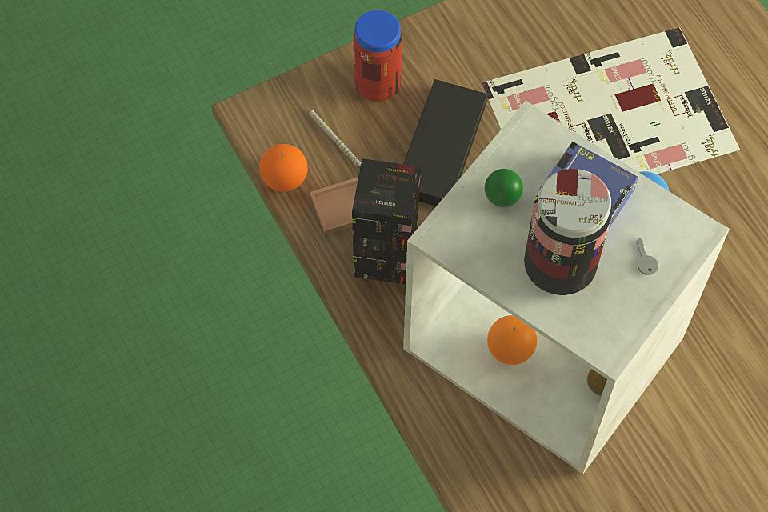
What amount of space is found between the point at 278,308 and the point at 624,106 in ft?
3.536

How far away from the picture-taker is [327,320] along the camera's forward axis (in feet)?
10.118

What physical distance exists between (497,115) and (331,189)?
0.255 m

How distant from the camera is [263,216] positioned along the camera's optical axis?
3.184 metres

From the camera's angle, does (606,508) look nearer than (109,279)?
Yes

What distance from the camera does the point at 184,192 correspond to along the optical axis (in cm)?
320.7

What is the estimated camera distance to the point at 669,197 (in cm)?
180.0

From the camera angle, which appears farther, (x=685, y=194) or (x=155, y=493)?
(x=155, y=493)

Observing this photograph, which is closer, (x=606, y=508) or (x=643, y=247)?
(x=643, y=247)

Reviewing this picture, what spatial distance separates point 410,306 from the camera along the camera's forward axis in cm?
191.8

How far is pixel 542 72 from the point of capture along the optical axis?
7.327 ft

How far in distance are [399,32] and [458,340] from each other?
1.347 ft

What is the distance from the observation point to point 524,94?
7.275 ft

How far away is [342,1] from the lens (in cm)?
341.5

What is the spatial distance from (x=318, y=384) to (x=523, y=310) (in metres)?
1.329

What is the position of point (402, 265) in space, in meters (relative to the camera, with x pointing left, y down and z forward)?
(-0.024, 0.012, 2.037)

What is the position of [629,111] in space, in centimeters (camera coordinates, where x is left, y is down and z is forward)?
(-33.6, -19.8, 220.5)
